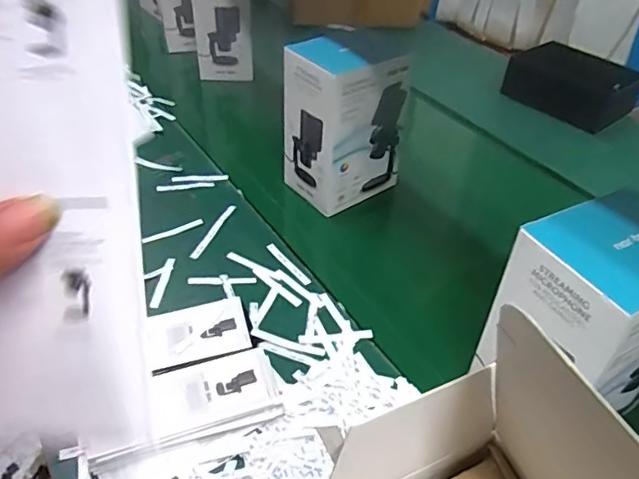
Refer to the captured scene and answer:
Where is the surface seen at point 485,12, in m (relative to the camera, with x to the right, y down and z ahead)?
(0.541, -0.740, 1.694)

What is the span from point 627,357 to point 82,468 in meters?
0.501

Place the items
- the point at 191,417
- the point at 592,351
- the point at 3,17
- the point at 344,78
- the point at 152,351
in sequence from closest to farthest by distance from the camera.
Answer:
the point at 3,17 → the point at 592,351 → the point at 191,417 → the point at 152,351 → the point at 344,78

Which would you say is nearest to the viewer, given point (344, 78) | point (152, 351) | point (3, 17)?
point (3, 17)

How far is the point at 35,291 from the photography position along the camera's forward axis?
19.3cm

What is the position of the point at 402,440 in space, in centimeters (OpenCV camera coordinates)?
(4.0, 9.8, 25.8)

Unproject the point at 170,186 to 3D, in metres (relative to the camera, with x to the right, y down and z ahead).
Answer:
(-0.242, -0.086, 0.868)

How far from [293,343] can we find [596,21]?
1308 millimetres

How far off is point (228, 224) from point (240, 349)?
0.247 metres

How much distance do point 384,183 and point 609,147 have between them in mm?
552

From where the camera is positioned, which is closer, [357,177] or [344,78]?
[344,78]

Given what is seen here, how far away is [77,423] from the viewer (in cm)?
21.7

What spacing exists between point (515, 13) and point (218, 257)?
1.355 metres

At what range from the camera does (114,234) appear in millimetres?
193

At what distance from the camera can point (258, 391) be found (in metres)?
0.569

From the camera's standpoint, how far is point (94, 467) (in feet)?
1.689

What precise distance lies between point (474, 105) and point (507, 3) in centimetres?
59.2

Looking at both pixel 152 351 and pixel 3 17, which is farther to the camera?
pixel 152 351

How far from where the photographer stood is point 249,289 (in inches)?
27.32

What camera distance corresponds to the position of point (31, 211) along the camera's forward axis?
188 millimetres

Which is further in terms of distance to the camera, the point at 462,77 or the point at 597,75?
the point at 462,77

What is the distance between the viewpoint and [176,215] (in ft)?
2.671

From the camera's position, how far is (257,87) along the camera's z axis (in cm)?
122.8
